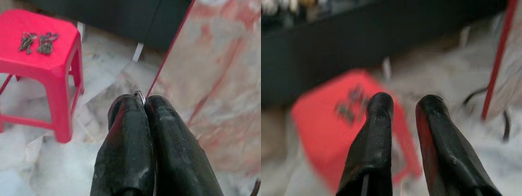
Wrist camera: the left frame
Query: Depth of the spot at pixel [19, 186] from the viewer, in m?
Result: about 0.797m
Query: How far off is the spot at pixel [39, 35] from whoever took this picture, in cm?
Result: about 66.8cm
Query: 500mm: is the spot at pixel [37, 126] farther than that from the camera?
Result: yes
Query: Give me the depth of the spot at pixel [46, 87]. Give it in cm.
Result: about 66.1cm
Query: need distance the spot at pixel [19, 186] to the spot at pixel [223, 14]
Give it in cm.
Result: about 89.6cm
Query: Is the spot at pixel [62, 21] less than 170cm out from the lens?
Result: yes
